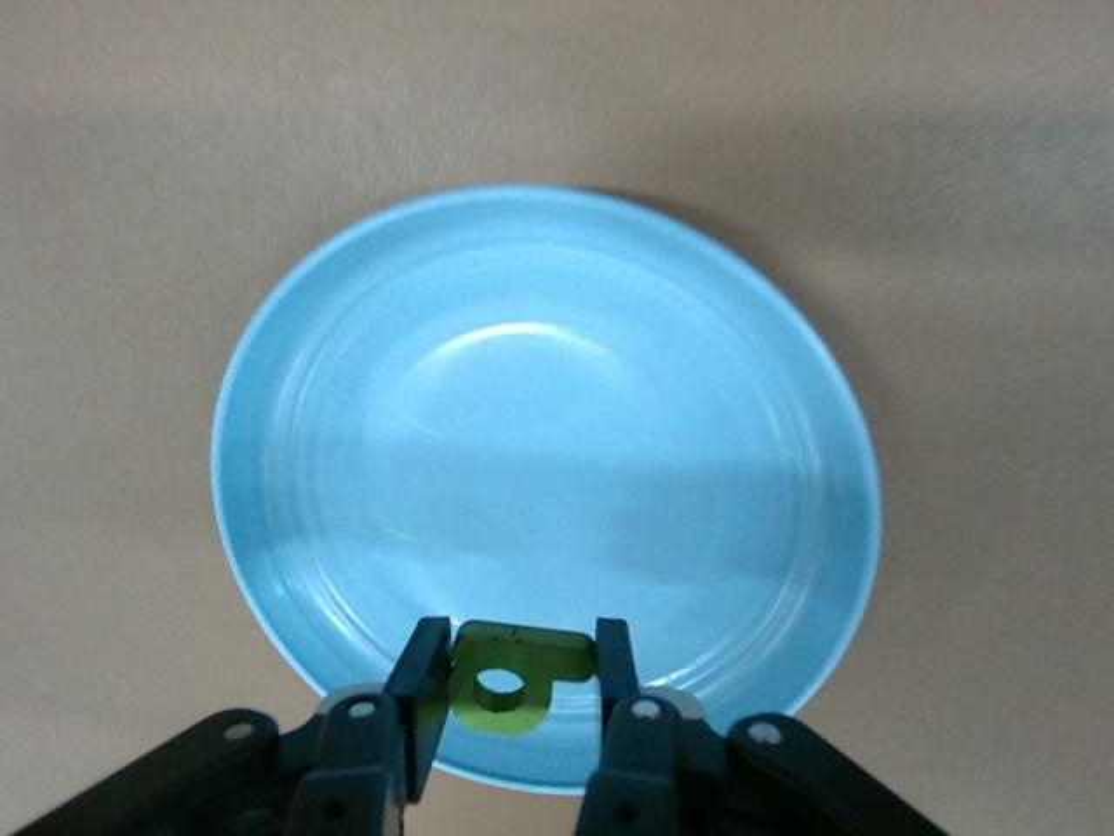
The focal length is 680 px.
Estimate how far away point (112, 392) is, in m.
0.234
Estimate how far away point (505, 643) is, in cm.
14.9
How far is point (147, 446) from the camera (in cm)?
24.0
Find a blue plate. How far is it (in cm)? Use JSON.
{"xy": [519, 404], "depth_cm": 20.9}
